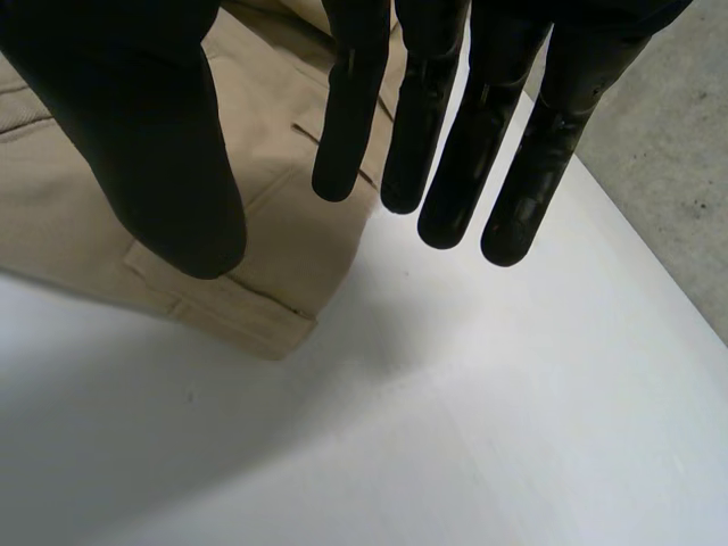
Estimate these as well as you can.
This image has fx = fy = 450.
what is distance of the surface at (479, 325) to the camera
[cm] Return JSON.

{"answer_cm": 24.3}

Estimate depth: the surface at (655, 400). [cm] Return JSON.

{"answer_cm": 32.8}

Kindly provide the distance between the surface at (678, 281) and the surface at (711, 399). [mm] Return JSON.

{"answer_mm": 229}

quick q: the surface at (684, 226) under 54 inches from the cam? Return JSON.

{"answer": true}

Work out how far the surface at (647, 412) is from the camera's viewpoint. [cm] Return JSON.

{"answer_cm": 30.9}

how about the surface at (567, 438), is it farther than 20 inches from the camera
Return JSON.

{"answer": false}

